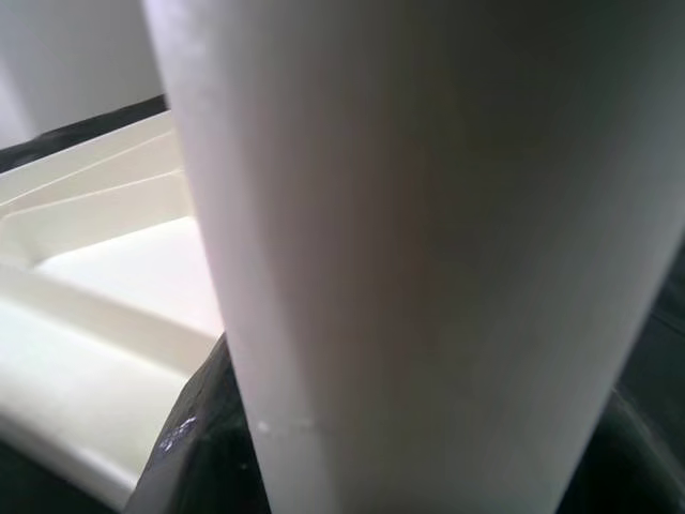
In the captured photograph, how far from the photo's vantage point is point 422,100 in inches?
1.65

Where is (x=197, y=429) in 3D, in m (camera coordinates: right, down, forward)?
(-0.020, 0.025, 0.060)

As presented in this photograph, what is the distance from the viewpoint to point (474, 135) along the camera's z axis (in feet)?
0.142

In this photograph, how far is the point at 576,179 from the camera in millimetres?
47

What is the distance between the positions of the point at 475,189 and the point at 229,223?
3.0 centimetres

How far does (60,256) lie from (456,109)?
247 mm

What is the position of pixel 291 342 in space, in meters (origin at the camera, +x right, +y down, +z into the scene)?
(-0.007, 0.012, 0.056)

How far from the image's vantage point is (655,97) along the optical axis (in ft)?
0.148

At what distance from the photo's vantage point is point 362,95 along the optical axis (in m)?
0.043

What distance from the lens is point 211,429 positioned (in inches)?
2.37

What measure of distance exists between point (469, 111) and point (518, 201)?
0.011 meters

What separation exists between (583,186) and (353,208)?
25mm

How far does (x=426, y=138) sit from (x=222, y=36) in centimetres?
2.4

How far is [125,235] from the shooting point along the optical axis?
0.796ft

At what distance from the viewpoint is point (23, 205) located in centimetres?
23.3

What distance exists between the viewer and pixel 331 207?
0.157 feet

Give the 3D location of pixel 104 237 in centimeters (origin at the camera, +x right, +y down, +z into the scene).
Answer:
(-13.2, -0.7, 24.0)
